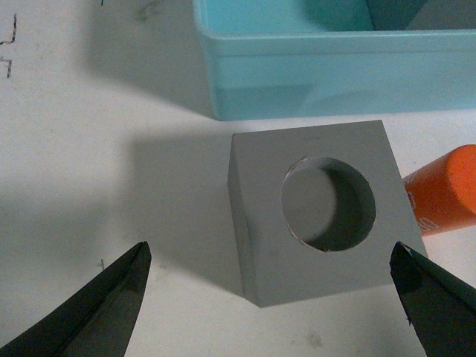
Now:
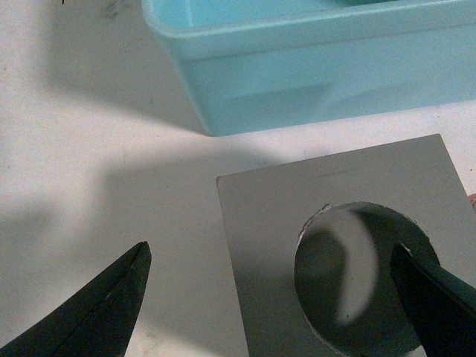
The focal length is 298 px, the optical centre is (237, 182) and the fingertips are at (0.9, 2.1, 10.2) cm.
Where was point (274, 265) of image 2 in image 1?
[268, 190]
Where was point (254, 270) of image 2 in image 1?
[255, 192]
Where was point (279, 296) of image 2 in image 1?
[271, 210]
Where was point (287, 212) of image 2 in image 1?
[278, 159]
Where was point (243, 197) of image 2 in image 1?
[250, 147]
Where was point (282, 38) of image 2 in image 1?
[286, 47]
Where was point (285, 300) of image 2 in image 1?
[274, 213]
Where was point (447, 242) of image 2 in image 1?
[379, 184]
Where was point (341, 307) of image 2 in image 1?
[310, 229]
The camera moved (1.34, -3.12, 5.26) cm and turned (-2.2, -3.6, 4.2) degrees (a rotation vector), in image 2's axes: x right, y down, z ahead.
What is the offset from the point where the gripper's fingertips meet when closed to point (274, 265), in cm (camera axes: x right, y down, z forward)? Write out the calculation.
In image 1: (268, 190)
Lens distortion: small
Without the rotation = (268, 190) rotated by (2.2, 3.6, -4.2) degrees = (287, 176)
Parallax in y = 176 − 265 = -89 px
Pixels from centre = 176 − 182 = -6 px
Depth = (focal length × move down − pixels from centre × move ahead) ÷ parallax = (298 × (-3.12) − (-6) × 5.26) ÷ (-89) = (-929.76 − (-31.56)) ÷ (-89) = -898.2 ÷ (-89) = 10.1 cm
Right of the camera = (x − centre x) × depth ÷ focal length = (274 − 237) × 10.1 ÷ 298 = 1.3 cm
Down from the camera = (y − centre y) × depth ÷ focal length = (265 − 182) × 10.1 ÷ 298 = 2.8 cm
Offset = (right, down, depth) − fingertips = (1.3, 2.8, 10.1) − (0.9, 2.1, 10.2) = (0.4, 0.7, -0.1) cm
If I closed now, would that point be between the fingertips? yes
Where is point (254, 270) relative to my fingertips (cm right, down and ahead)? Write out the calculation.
In image 1: (255, 192)
Lens distortion: small
Without the rotation = (255, 192) rotated by (2.2, 3.6, -4.2) degrees = (274, 179)
Parallax in y = 179 − 270 = -91 px
Pixels from centre = 179 − 182 = -3 px
Depth = (focal length × move down − pixels from centre × move ahead) ÷ parallax = (298 × (-3.12) − (-3) × 5.26) ÷ (-91) = (-929.76 − (-15.78)) ÷ (-91) = -913.98 ÷ (-91) = 10.0 cm
Right of the camera = (x − centre x) × depth ÷ focal length = (254 − 237) × 10.0 ÷ 298 = 0.6 cm
Down from the camera = (y − centre y) × depth ÷ focal length = (270 − 182) × 10.0 ÷ 298 = 3.0 cm
Offset = (right, down, depth) − fingertips = (0.6, 3.0, 10.0) − (0.9, 2.1, 10.2) = (-0.3, 0.9, -0.2) cm
If I closed now, would that point be between the fingertips? yes
